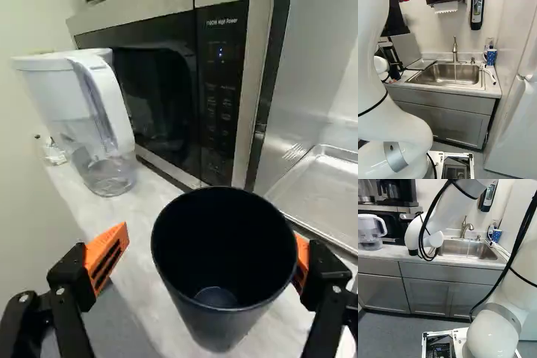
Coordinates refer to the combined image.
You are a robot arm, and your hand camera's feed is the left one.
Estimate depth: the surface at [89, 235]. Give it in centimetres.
~34.1 cm
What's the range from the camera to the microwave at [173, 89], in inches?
~10.8 in
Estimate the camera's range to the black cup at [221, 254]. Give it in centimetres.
~18.4 cm
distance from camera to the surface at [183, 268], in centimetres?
~17.8 cm
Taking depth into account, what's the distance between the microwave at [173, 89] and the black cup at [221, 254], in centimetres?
~23.7 cm
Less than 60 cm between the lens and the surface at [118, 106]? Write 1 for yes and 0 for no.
1
